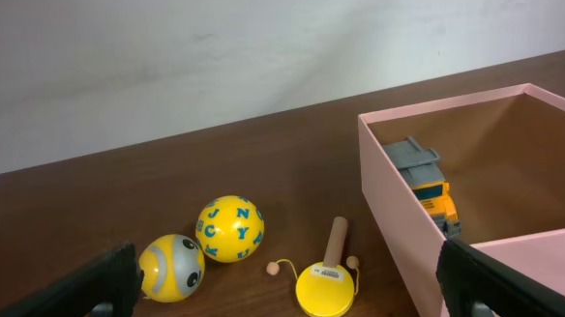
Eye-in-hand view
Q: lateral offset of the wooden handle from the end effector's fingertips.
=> right: 0.048 meters
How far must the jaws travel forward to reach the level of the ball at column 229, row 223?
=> 0.151 meters
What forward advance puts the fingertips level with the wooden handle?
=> 0.176 meters
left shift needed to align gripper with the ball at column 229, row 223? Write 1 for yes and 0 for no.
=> 1
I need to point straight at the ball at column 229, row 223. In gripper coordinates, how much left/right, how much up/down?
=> left: 0.056 meters, down: 0.114 meters
